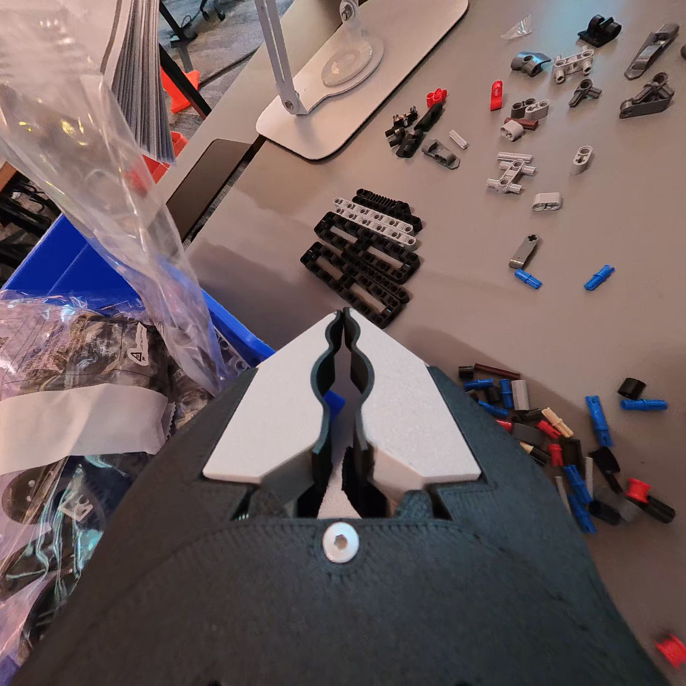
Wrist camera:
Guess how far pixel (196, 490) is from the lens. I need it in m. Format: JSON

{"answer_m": 0.061}

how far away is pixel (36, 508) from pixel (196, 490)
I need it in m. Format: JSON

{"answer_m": 0.128}

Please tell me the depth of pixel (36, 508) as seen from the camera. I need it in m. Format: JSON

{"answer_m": 0.126}

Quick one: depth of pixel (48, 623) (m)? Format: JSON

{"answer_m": 0.115}

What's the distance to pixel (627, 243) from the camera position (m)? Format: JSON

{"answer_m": 0.165}

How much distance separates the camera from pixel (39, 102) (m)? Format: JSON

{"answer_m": 0.101}

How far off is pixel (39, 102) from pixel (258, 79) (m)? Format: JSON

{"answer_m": 0.441}

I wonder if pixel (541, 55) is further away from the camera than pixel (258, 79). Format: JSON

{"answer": false}

